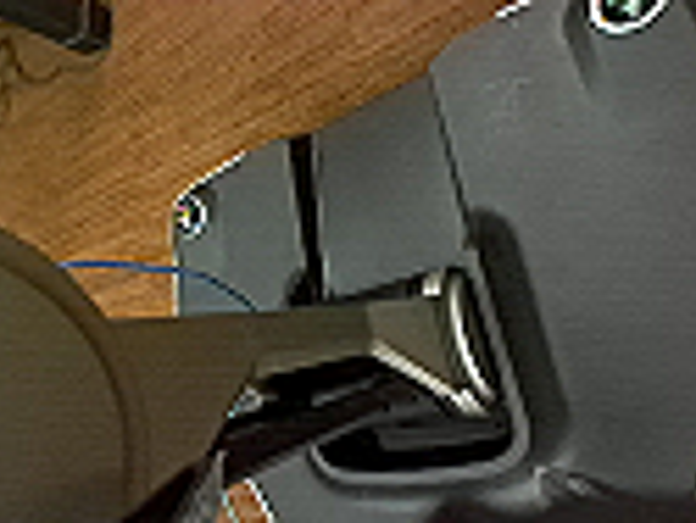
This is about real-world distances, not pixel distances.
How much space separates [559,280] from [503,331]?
63mm

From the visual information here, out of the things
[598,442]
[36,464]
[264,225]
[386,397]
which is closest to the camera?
[36,464]

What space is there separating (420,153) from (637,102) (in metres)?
0.212

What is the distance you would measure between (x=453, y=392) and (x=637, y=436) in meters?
0.151

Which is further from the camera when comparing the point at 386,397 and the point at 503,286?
the point at 503,286

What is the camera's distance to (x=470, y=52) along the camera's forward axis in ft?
1.694

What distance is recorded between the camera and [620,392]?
1.345 feet

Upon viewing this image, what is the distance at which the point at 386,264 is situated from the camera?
1.855 ft

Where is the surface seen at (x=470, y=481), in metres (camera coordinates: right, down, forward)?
(0.104, 0.188, 0.438)

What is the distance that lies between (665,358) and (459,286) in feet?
0.535

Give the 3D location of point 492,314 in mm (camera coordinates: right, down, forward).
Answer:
(120, 44, 428)

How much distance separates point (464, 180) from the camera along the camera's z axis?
49.7cm

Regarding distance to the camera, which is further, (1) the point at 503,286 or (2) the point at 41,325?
(1) the point at 503,286

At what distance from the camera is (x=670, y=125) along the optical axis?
424mm

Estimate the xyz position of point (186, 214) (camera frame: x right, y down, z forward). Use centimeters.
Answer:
(-22.7, -6.7, 69.7)

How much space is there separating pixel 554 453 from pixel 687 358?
123mm

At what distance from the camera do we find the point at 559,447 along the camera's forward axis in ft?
1.379

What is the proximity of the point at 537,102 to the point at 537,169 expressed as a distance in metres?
0.065

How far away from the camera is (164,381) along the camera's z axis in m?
0.183

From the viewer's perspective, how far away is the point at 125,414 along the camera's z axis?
0.451 feet

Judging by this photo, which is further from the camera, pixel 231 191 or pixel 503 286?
pixel 231 191

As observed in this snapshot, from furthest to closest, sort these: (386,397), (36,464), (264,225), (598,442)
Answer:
(264,225), (598,442), (386,397), (36,464)

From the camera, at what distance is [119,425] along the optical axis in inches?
5.34
